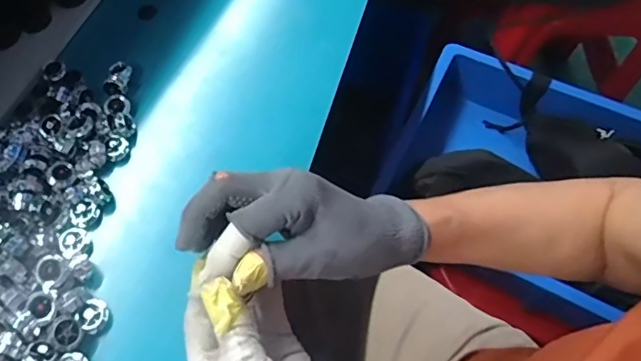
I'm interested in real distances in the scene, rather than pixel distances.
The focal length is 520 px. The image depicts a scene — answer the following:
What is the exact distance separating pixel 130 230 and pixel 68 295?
77 mm

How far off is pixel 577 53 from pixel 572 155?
2.964ft

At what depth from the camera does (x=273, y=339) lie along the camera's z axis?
0.374 m

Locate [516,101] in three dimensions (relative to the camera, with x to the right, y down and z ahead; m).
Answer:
(0.276, -0.119, 0.823)

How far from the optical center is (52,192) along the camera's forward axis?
417 mm

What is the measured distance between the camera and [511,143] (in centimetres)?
85.1

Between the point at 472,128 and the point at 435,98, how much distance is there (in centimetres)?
7.4

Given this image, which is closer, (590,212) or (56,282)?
(56,282)

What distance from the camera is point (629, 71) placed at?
3.933ft

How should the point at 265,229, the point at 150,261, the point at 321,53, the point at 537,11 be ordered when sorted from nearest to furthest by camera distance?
the point at 265,229 < the point at 150,261 < the point at 321,53 < the point at 537,11

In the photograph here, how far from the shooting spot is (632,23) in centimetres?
102.0

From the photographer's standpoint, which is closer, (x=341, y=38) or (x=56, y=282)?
(x=56, y=282)

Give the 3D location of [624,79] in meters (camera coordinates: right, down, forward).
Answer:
(0.627, -0.222, 1.238)

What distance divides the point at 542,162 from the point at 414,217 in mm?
477

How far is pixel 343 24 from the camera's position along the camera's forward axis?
0.536m

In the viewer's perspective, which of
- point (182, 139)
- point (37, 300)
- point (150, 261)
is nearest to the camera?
point (37, 300)

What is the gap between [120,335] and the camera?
0.405m

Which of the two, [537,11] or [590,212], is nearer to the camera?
[590,212]

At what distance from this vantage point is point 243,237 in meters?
0.334

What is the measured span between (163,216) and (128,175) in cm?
5.5

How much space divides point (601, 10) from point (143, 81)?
2.657 ft

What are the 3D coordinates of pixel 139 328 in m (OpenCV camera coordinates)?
(-0.149, 0.121, 0.411)

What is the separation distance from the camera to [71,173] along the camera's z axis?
1.404 ft
